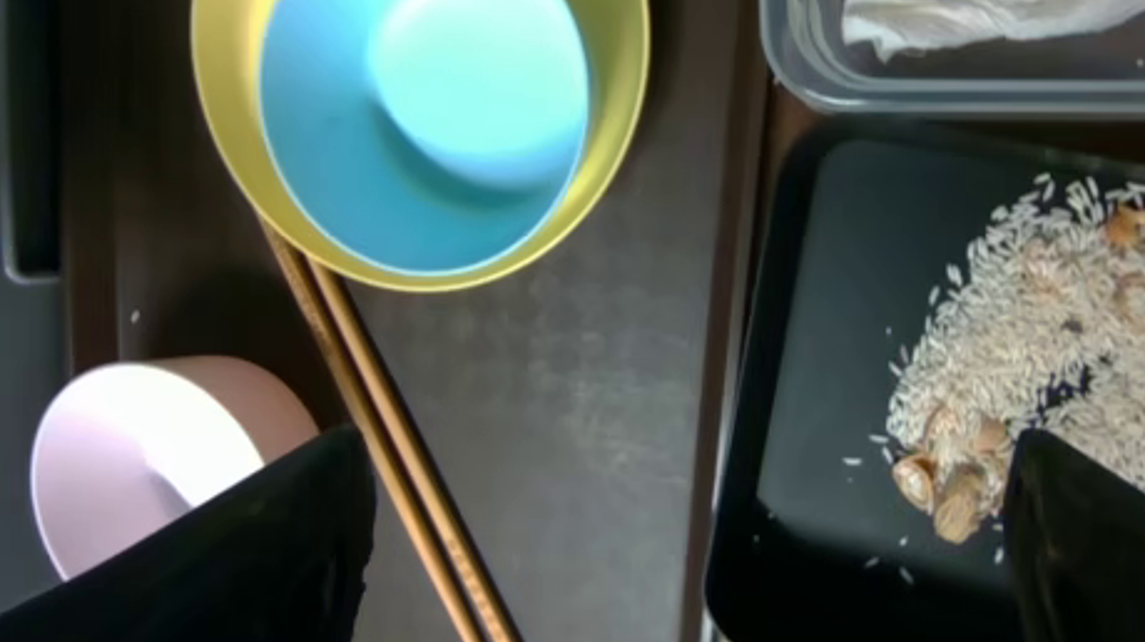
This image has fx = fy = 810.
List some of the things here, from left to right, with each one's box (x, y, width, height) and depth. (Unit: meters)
- pink cup: [32, 356, 284, 224]; 0.349 m
- brown nut: [891, 453, 45, 60]; 0.287 m
- brown nut: [921, 406, 37, 44]; 0.279 m
- brown nut: [933, 463, 53, 82]; 0.283 m
- brown nut: [971, 416, 40, 39]; 0.277 m
- brown nut: [1021, 239, 39, 57]; 0.266 m

